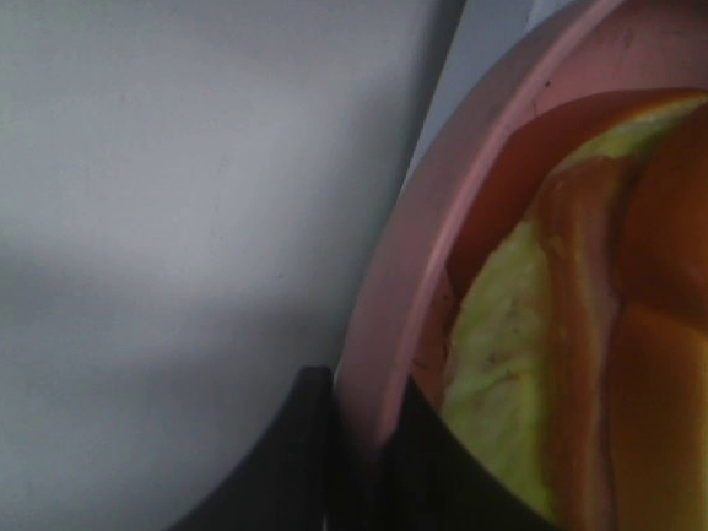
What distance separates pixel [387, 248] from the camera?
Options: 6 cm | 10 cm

10 cm

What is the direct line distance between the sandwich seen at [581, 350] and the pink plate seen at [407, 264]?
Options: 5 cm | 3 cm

5 cm

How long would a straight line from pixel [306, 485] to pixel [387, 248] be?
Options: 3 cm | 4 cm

4 cm

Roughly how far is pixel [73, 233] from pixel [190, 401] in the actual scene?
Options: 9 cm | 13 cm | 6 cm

6 cm

